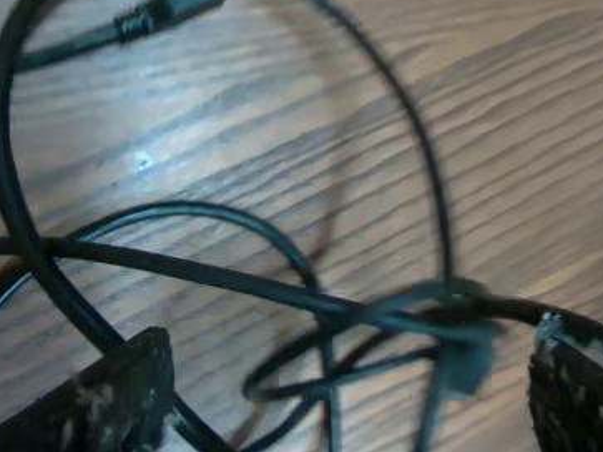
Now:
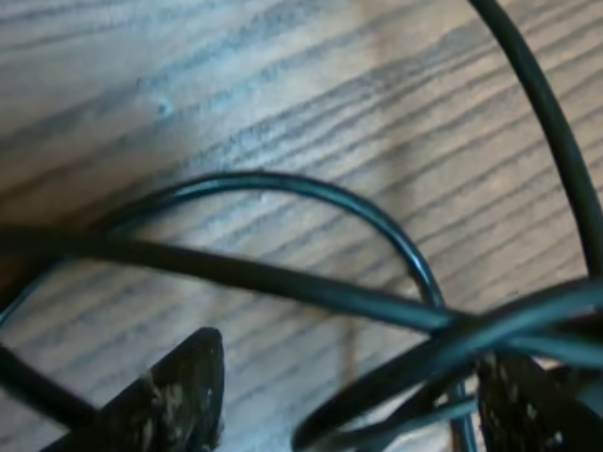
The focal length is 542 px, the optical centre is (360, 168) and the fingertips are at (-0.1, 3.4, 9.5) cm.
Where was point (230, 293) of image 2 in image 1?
[186, 301]
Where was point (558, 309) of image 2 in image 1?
[410, 298]
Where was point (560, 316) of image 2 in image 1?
[411, 303]
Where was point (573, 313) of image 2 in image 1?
[420, 301]
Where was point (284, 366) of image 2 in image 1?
[229, 357]
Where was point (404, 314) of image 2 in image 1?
[309, 301]
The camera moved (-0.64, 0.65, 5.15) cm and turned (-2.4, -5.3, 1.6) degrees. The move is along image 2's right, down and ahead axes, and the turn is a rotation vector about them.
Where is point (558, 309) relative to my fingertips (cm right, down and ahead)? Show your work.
In image 1: (410, 298)
Lens distortion: small
Corrected for the turn = (410, 298) rotated by (2.4, 5.3, -1.6) degrees = (464, 274)
Disparity in x = 464 - 558 = -94 px
Pixels from centre = 464 - 360 = 104 px
Depth = (focal length × move right - pixels from centre × move ahead) / disparity = (542 × (-0.64) - 104 × 5.15) / (-94) = (-346.88 - 535.6) / (-94) = -882.48 / (-94) = 9.4 cm
Right of the camera = (x - centre x) × depth / focal length = (558 - 360) × 9.4 / 542 = 3.4 cm
Down from the camera = (y - centre y) × depth / focal length = (309 - 168) × 9.4 / 542 = 2.4 cm
Offset = (right, down, depth) - fingertips = (3.4, 2.4, 9.4) - (-0.1, 3.4, 9.5) = (3.5, -1.0, -0.1) cm
Between the fingers? maybe
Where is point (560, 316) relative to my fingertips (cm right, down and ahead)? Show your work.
In image 1: (411, 303)
Lens distortion: small
Corrected for the turn = (411, 303) rotated by (2.4, 5.3, -1.6) degrees = (465, 279)
Disparity in x = 465 - 560 = -95 px
Pixels from centre = 465 - 360 = 105 px
Depth = (focal length × move right - pixels from centre × move ahead) / disparity = (542 × (-0.64) - 105 × 5.15) / (-95) = (-346.88 - 540.75) / (-95) = -887.63 / (-95) = 9.3 cm
Right of the camera = (x - centre x) × depth / focal length = (560 - 360) × 9.3 / 542 = 3.4 cm
Down from the camera = (y - centre y) × depth / focal length = (316 - 168) × 9.3 / 542 = 2.5 cm
Offset = (right, down, depth) - fingertips = (3.4, 2.5, 9.3) - (-0.1, 3.4, 9.5) = (3.5, -0.9, -0.2) cm
Between the fingers? maybe
